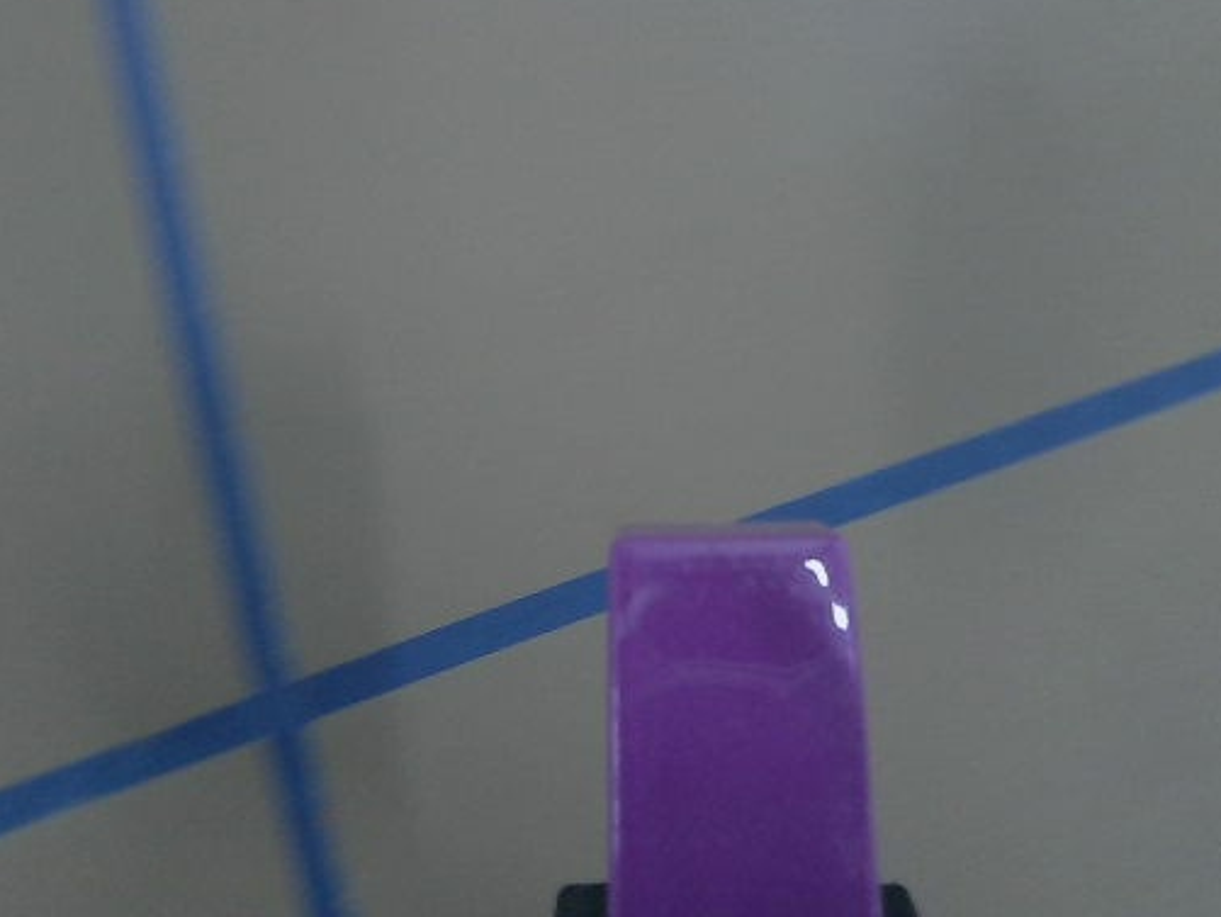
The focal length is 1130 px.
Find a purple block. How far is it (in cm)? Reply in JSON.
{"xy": [738, 692], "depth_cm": 14.2}
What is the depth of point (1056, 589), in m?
0.283
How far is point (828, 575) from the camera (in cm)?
14.6
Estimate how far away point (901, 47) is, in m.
0.309
